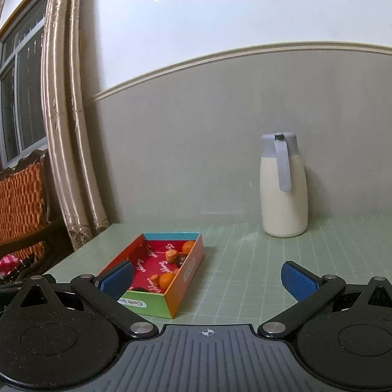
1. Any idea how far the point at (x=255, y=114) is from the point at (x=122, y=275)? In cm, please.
63.6 cm.
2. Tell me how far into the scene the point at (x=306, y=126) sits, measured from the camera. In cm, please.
58.9 cm.
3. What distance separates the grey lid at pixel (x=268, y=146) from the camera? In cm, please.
51.9 cm.
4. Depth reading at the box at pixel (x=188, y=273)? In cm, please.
43.7 cm.
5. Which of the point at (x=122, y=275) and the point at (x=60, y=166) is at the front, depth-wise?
The point at (x=122, y=275).
